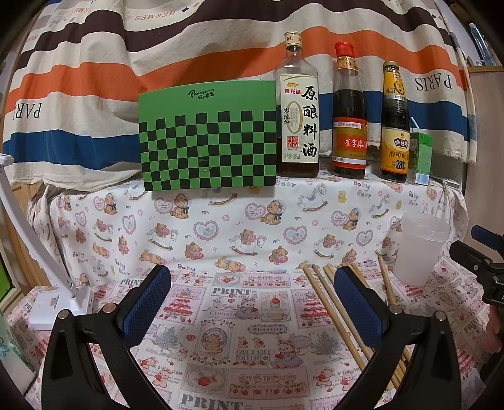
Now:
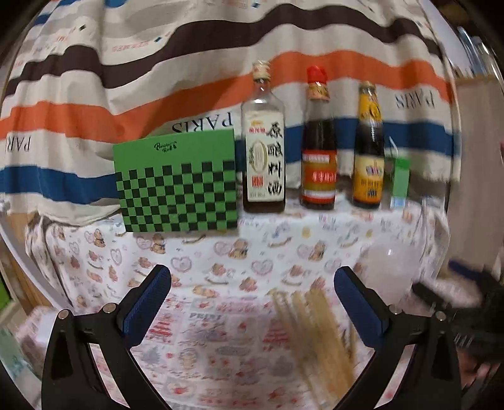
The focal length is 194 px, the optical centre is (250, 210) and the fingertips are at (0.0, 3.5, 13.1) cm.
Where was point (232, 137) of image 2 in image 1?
[274, 88]
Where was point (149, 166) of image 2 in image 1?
[181, 114]
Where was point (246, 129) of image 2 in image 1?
[282, 89]
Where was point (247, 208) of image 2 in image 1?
[280, 171]
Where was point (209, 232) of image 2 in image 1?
[242, 191]
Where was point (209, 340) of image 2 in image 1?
[238, 318]
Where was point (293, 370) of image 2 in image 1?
[338, 347]
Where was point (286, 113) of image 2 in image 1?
[319, 79]
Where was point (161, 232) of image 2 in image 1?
[186, 190]
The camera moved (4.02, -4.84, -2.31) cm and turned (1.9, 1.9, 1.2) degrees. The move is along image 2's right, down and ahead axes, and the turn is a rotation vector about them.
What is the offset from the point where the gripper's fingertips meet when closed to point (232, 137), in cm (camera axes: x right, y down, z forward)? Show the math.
Match in image 1: (274, 88)
Lens distortion: too large to triangulate
Depth by eye ≈ 22.3 cm
Right of the camera ≈ -2.2 cm
Down from the camera ≈ -8.9 cm
From the fingertips = (right, down, depth) - fingertips = (-2.2, -8.9, 22.3) - (0.0, 3.5, 13.1) = (-2.2, -12.4, 9.2) cm
Would the fingertips close on that exact spot? no
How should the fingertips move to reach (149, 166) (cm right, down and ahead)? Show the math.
Match in image 1: (181, 114)
Lens distortion: too large to triangulate
Depth by eye ≈ 22.4 cm
Right of the camera ≈ -13.2 cm
Down from the camera ≈ -5.7 cm
From the fingertips = (right, down, depth) - fingertips = (-13.2, -5.7, 22.4) - (0.0, 3.5, 13.1) = (-13.2, -9.2, 9.3) cm
Would the fingertips close on that exact spot? no
